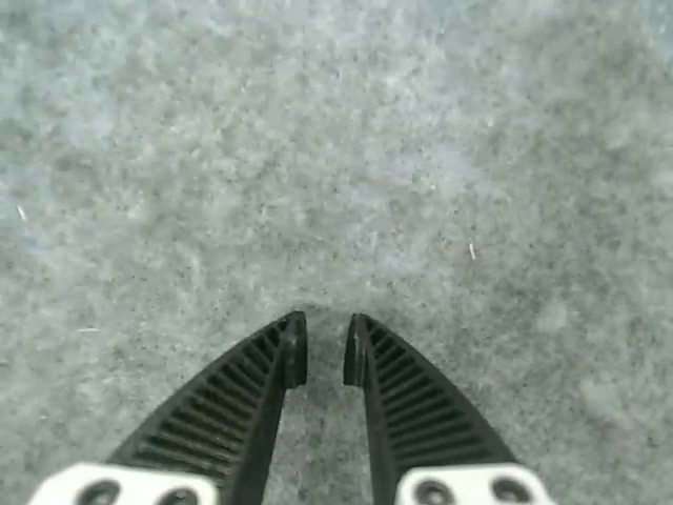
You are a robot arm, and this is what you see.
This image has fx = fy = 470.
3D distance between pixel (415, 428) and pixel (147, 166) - 9 cm
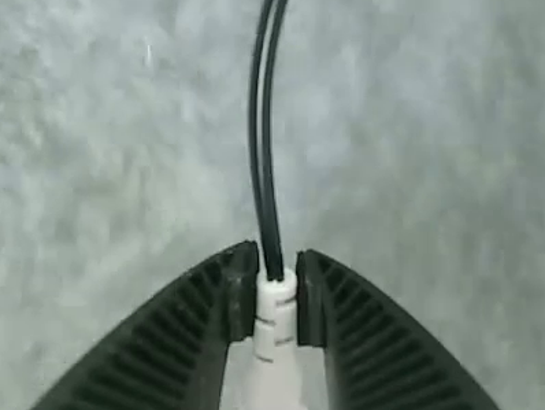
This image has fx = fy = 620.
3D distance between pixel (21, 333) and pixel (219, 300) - 9 cm
